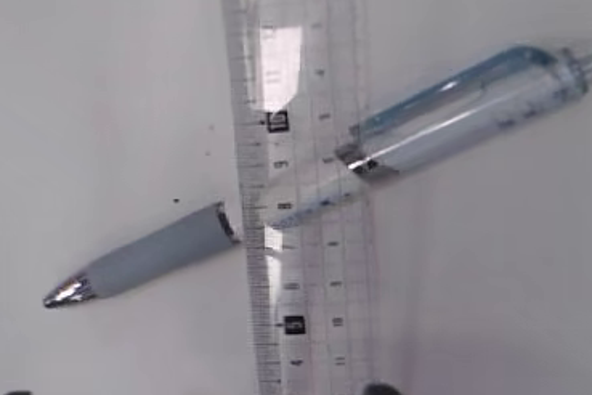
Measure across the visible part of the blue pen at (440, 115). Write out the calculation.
True size ≈ 1.6 cm
Edge pixels: (429, 89), (456, 151)
Apparent size = sqrt((456 - 429)^2 + (151 - 89)^2) = 68 px
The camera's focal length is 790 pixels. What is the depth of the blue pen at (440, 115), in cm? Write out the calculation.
Distance = focal length * true size / apparent size = 790 * 1.6 / 68 = 18.6 cm
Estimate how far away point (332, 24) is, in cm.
18.5
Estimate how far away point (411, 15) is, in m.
0.182
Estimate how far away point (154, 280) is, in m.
0.206
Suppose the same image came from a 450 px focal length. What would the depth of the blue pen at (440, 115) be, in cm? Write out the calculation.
Distance = focal length * true size / apparent size = 450 * 1.6 / 68 = 10.6 cm
